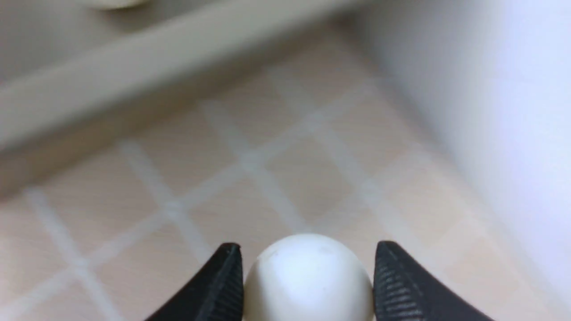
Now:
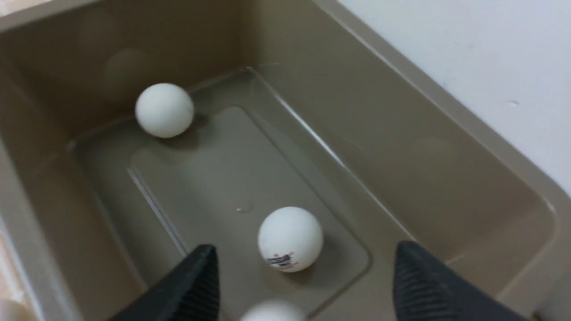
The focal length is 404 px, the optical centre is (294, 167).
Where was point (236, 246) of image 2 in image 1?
out of view
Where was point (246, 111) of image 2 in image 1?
out of view
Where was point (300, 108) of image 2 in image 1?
out of view
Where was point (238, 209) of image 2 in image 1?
out of view
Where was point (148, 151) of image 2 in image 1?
out of view
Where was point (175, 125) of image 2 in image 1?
out of view
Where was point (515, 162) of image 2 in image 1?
out of view
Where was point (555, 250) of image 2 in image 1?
out of view
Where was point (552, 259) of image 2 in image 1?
out of view
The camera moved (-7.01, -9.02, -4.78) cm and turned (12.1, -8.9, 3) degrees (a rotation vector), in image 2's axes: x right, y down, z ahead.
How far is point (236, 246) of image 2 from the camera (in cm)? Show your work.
In image 1: out of view, so can't triangulate
Estimated depth ~ 26.5 cm
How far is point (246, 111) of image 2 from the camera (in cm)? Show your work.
In image 1: out of view, so can't triangulate
Estimated depth ~ 33.1 cm
